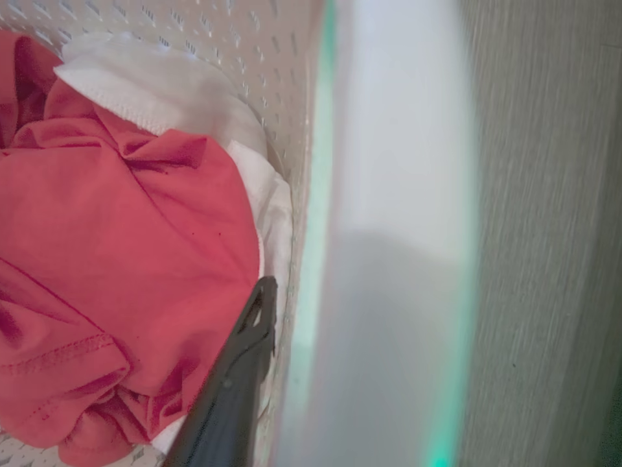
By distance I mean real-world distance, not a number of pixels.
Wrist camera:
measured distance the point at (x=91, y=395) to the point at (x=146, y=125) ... 0.120 m
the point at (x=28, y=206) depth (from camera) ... 0.125 m
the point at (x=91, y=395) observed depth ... 0.133 m
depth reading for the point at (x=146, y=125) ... 0.135 m
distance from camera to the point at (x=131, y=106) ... 0.132 m
